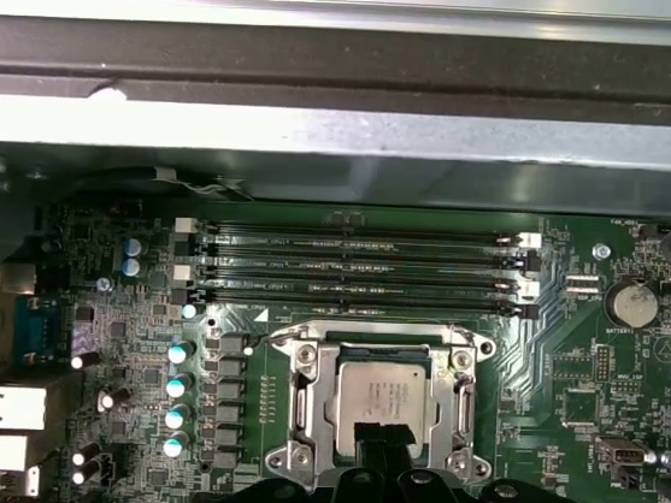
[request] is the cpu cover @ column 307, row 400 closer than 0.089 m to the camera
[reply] Nope
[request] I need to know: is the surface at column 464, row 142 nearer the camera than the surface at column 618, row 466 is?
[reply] Yep
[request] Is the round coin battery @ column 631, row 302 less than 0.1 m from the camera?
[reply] Nope
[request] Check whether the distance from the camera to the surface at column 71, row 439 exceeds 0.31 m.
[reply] Nope
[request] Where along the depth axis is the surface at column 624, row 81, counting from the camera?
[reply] Roughly 0.069 m
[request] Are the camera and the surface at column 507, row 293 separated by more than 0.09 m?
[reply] Yep
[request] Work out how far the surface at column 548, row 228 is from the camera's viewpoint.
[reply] Roughly 0.218 m
